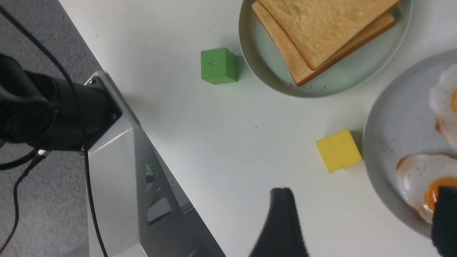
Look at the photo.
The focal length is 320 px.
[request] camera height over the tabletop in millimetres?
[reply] 378 millimetres
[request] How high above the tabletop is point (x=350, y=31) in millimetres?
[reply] 47 millimetres
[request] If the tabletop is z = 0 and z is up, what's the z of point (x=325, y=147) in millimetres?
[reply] 34 millimetres
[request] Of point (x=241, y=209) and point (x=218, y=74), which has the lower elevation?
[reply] point (x=241, y=209)
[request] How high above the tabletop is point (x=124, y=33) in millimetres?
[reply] 0 millimetres
